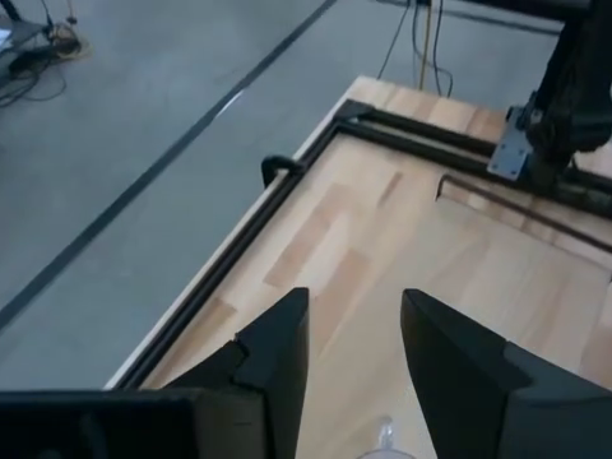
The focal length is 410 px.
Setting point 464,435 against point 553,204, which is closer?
point 464,435

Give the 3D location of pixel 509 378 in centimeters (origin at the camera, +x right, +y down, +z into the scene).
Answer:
(3.0, 2.2, 6.0)

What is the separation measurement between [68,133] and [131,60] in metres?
0.72

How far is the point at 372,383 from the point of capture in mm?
399

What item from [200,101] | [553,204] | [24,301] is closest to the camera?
[553,204]

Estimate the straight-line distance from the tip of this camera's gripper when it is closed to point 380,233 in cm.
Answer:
57.4

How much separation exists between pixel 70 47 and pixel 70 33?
0.432ft

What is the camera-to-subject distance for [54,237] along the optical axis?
5.934 ft

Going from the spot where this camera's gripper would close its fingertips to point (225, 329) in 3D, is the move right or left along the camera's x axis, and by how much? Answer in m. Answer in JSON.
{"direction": "left", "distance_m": 0.130}

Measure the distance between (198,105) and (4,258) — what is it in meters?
1.20

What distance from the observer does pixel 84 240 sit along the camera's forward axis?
178.3 cm

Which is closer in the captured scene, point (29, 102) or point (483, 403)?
point (483, 403)

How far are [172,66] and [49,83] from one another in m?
0.76

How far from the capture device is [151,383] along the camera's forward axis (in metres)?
0.56

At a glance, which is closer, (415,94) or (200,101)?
(415,94)

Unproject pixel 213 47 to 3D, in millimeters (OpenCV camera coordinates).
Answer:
(-603, -1190, 2725)

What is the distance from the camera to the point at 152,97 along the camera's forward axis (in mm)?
2407

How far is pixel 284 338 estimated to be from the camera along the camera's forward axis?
0.245 feet

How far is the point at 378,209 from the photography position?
2.312ft

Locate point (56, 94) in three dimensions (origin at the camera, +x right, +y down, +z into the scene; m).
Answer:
(-1.480, -0.800, 2.488)

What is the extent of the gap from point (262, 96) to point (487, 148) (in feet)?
5.98

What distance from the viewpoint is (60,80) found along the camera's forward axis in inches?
101.78

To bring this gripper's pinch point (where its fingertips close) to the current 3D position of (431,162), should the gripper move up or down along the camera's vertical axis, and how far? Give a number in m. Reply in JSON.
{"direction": "up", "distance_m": 0.144}

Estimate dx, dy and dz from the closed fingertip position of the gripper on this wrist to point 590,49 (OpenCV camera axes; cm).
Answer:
(34.6, -24.8, 39.7)

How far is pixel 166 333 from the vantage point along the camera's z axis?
59.3 centimetres

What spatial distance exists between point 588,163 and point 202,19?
2.94 metres

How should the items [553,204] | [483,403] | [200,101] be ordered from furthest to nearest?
[200,101] → [553,204] → [483,403]
